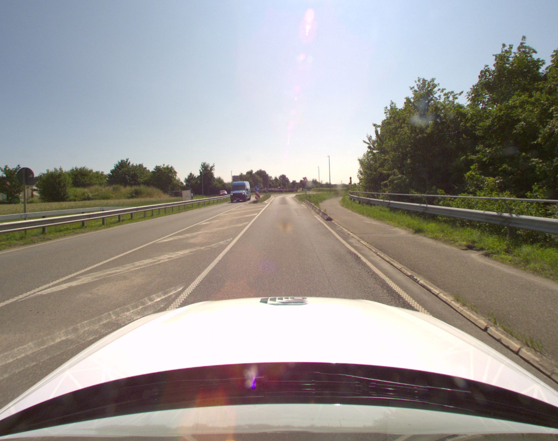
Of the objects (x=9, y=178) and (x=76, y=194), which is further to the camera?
(x=9, y=178)

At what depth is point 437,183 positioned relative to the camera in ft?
43.3

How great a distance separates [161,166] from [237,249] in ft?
205

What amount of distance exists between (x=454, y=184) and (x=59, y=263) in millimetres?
14864

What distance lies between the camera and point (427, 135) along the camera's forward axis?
1393cm

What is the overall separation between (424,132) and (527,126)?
5947 millimetres

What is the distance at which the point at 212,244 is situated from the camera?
809cm

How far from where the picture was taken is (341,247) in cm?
748

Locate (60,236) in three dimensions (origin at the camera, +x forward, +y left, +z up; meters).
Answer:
(10.03, 7.53, -0.53)

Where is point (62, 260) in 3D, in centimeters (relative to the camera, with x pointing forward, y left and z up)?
(649, 477, -86)

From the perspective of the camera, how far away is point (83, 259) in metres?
6.80

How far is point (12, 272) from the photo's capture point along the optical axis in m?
5.72

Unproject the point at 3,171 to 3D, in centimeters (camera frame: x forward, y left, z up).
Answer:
(6272, 6095, 1081)

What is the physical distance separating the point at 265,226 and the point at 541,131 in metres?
8.94

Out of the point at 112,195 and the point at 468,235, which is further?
the point at 112,195

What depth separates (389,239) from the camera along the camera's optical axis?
824 centimetres

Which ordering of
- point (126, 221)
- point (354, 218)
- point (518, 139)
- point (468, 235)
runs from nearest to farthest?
1. point (468, 235)
2. point (518, 139)
3. point (354, 218)
4. point (126, 221)

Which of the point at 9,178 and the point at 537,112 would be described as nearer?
the point at 537,112

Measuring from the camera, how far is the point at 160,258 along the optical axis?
660cm

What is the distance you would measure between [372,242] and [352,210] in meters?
10.9

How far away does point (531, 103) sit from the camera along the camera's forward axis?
7969mm

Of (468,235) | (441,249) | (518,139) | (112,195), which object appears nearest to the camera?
(441,249)

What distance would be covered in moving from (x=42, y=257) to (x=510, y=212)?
11.2 metres
